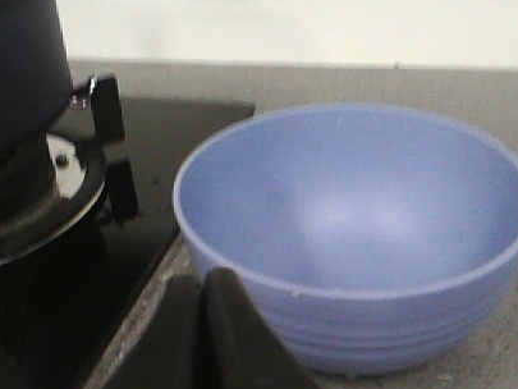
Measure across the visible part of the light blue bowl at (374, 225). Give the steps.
Actual span ≈ 14.6 cm
Opposite edges: (248, 121), (482, 321)
Apparent span = √((482 − 248)² + (321 − 121)²) = 308 px
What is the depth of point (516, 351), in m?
0.272
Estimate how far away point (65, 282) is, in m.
0.336
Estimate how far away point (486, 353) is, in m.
0.272
